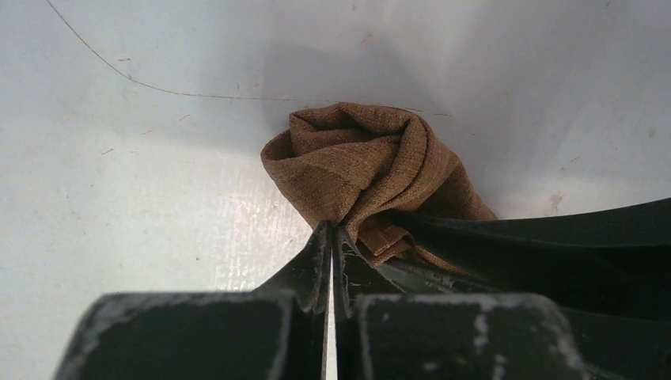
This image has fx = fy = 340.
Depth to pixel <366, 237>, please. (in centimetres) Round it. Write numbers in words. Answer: sixteen centimetres
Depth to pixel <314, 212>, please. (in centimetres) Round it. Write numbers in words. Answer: fifteen centimetres
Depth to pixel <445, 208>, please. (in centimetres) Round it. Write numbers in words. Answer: seventeen centimetres
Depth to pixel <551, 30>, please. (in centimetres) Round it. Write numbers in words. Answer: sixteen centimetres
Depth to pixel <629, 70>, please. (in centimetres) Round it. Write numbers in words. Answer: nineteen centimetres
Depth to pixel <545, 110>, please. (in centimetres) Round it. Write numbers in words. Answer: eighteen centimetres
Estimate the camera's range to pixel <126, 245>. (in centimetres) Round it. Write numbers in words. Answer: sixteen centimetres
